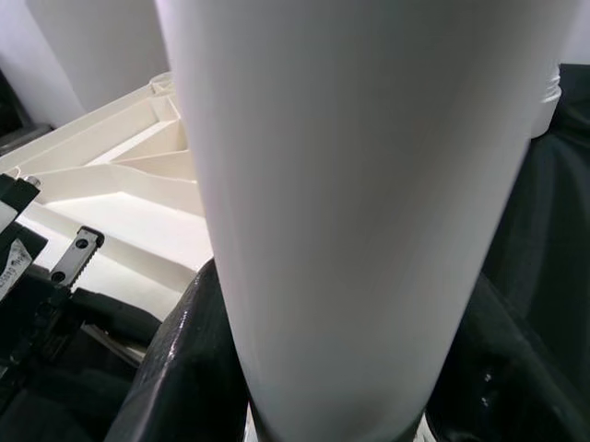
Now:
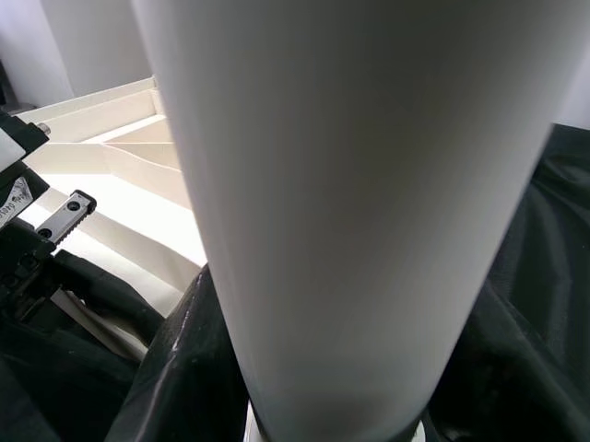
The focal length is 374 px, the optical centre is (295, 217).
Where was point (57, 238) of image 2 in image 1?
[70, 281]
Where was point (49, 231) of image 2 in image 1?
[62, 274]
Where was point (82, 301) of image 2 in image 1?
[106, 333]
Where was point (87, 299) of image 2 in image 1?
[110, 332]
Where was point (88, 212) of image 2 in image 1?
[98, 246]
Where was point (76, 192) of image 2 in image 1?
[82, 229]
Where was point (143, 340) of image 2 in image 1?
hidden
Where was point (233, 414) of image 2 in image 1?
on the gripper
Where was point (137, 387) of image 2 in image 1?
on the gripper
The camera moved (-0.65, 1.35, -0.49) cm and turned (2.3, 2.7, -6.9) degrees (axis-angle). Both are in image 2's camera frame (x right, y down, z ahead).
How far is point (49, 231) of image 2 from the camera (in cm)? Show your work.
Match in image 1: (62, 274)
Lens distortion: small
Corrected for the turn = (62, 274) rotated by (-2.3, -2.7, 6.9) degrees = (29, 261)
Disparity in y = 261 - 231 = 30 px
Pixels from centre = 261 - 217 = 44 px
Depth = (focal length * move down - pixels from centre * move ahead) / disparity = (374 * 1.35 - 44 * (-0.49)) / 30 = (504.9 - (-21.56)) / 30 = 526.46 / 30 = 17.5 cm
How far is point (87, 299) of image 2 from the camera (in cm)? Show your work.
Match in image 1: (110, 332)
Lens distortion: small
Corrected for the turn = (110, 332) rotated by (-2.3, -2.7, 6.9) degrees = (71, 327)
Disparity in y = 327 - 299 = 28 px
Pixels from centre = 327 - 217 = 110 px
Depth = (focal length * move down - pixels from centre * move ahead) / disparity = (374 * 1.35 - 110 * (-0.49)) / 28 = (504.9 - (-53.9)) / 28 = 558.8 / 28 = 20.0 cm
